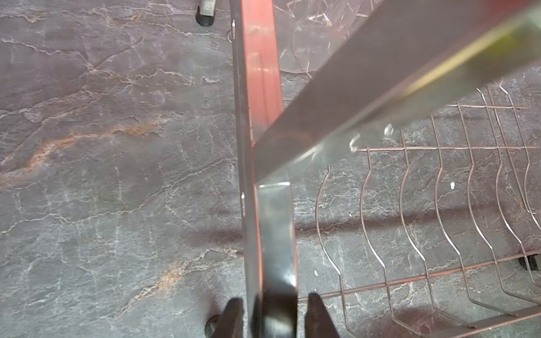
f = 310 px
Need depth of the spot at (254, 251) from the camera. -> 0.093 m
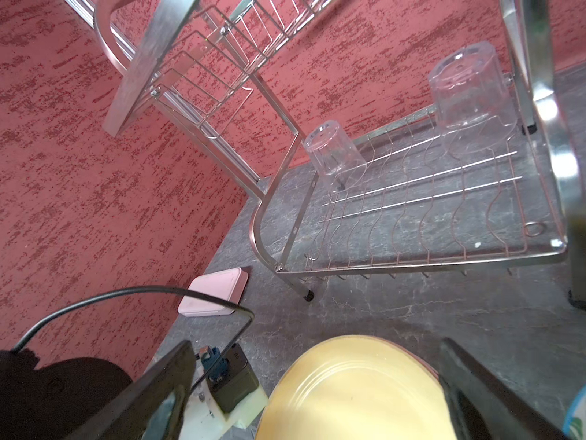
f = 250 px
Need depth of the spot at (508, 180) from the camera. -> 0.293 m
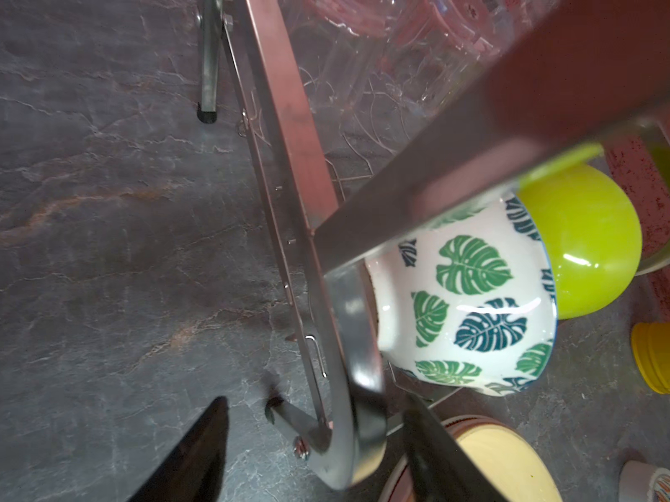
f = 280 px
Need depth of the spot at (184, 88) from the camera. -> 0.231 m
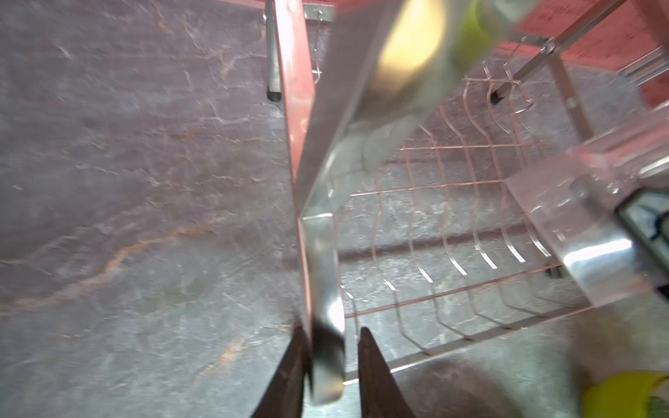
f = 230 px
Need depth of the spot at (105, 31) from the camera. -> 0.231 m
